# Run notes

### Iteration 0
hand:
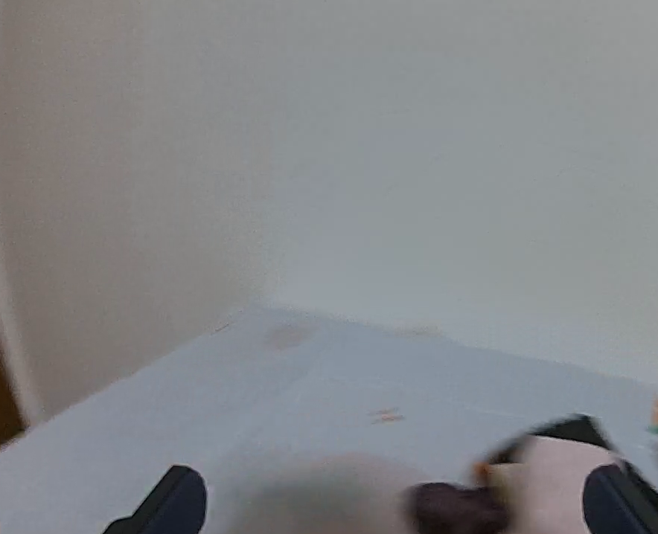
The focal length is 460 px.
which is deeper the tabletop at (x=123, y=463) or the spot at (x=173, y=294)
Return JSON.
{"value": "spot at (x=173, y=294)"}

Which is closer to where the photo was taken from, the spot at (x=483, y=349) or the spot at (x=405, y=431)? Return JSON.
{"value": "spot at (x=405, y=431)"}

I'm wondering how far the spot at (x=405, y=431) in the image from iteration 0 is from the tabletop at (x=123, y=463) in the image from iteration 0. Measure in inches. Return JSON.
{"value_in": 7.2}


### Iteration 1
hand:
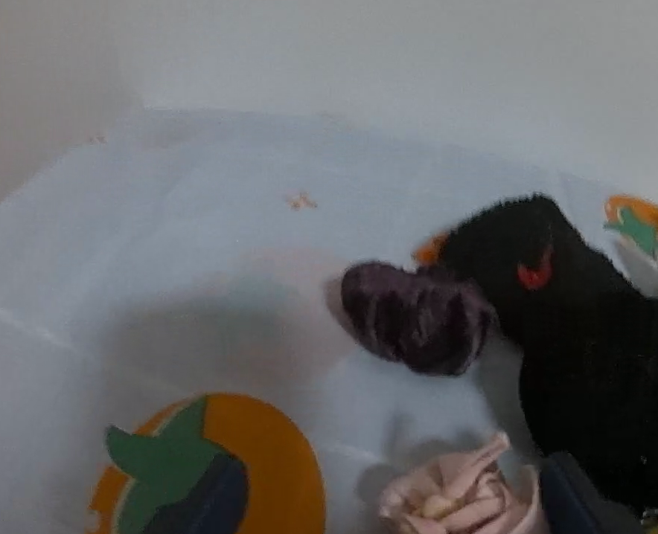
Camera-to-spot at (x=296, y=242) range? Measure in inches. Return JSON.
{"value_in": 7.7}


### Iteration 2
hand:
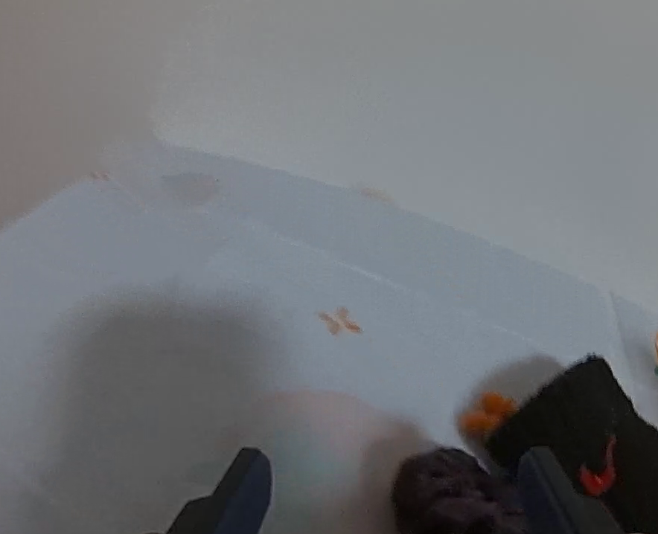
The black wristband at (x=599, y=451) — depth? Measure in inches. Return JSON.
{"value_in": 5.5}


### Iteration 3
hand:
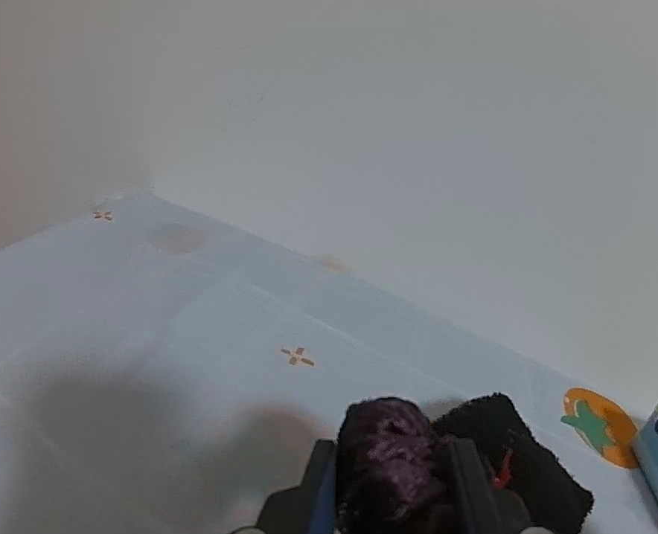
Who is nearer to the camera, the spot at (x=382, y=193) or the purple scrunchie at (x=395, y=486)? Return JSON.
{"value": "purple scrunchie at (x=395, y=486)"}

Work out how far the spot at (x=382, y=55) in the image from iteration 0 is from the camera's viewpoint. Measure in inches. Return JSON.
{"value_in": 14.5}

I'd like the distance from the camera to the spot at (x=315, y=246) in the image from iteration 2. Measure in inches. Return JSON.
{"value_in": 10.4}

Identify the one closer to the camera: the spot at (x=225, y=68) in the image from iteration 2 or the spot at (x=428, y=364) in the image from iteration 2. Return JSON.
{"value": "spot at (x=428, y=364) in the image from iteration 2"}

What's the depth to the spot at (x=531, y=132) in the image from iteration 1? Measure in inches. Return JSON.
{"value_in": 11.6}

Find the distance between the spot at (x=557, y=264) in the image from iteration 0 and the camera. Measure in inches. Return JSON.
{"value_in": 13.1}

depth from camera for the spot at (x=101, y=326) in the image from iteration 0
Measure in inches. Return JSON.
{"value_in": 28.6}

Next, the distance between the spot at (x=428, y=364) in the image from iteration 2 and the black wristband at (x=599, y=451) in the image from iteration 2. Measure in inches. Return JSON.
{"value_in": 3.4}

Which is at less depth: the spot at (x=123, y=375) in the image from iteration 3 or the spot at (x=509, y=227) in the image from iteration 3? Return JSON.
{"value": "spot at (x=123, y=375) in the image from iteration 3"}

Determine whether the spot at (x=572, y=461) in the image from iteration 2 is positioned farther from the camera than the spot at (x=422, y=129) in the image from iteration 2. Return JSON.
{"value": false}

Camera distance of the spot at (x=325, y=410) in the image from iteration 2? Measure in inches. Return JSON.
{"value_in": 6.8}

